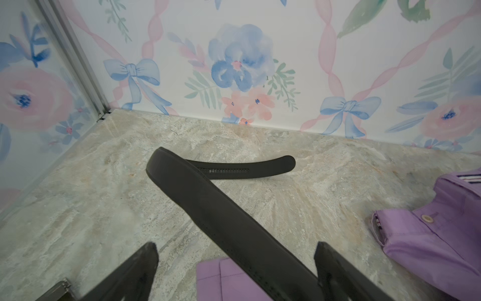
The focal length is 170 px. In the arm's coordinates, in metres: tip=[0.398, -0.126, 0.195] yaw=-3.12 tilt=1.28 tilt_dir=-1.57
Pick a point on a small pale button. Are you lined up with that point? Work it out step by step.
Small pale button: at (427, 218)
Spot straight below the gripper: below the image
Gap right in the image ≈ 0.336 m
Gap up in the image ≈ 0.102 m
Image right, in the arm's axes = (cos(yaw), sin(yaw)) = (cos(-3.12), sin(-3.12)) = (-1.000, -0.022)
Image up, in the arm's axes = (-sin(yaw), cos(yaw)) = (0.022, -1.000)
Move = gap right × image right + gap up × image up = 0.336 × (-1.000, -0.022) + 0.102 × (0.022, -1.000) = (-0.334, -0.109) m
Goal = tip + move = (0.398, -0.126) + (-0.334, -0.109) = (0.064, -0.235) m
Distance to move = √((-0.334)² + (-0.109)²) = 0.351 m
Lined up (within 0.02 m)? 0.351 ≥ 0.02, so no
